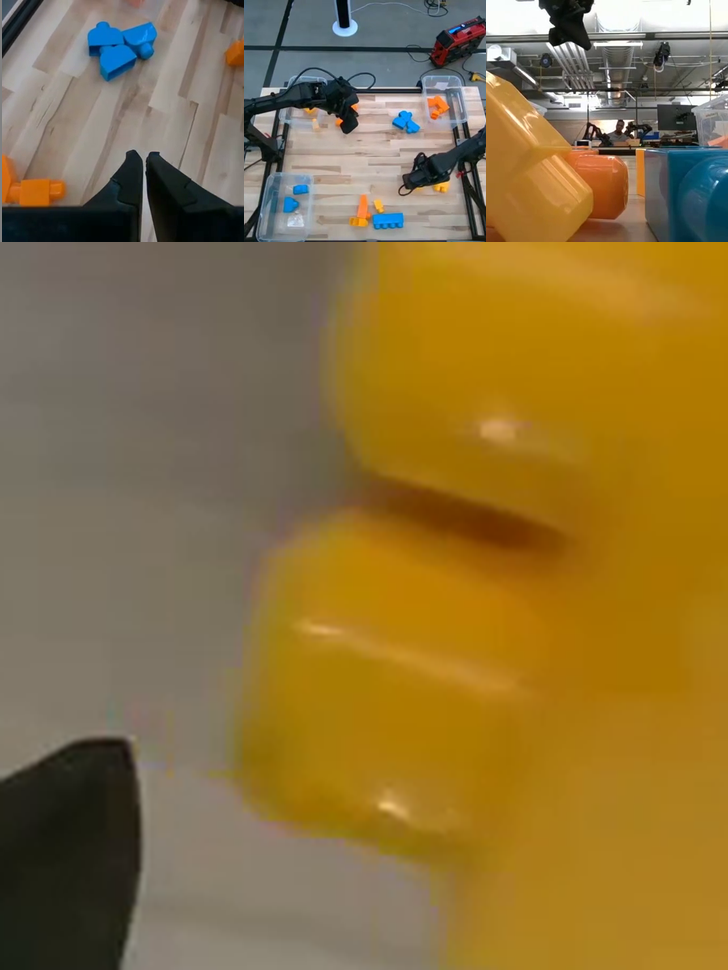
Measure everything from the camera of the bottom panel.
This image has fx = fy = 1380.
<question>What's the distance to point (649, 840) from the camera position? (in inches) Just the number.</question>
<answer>4.0</answer>
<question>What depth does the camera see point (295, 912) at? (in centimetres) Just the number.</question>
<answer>14.5</answer>
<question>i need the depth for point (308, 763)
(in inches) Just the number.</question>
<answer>4.0</answer>
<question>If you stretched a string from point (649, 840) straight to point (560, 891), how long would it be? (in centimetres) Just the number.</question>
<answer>0.8</answer>
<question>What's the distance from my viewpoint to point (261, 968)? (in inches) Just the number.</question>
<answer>5.9</answer>
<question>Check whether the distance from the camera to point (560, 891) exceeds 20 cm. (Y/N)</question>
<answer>N</answer>
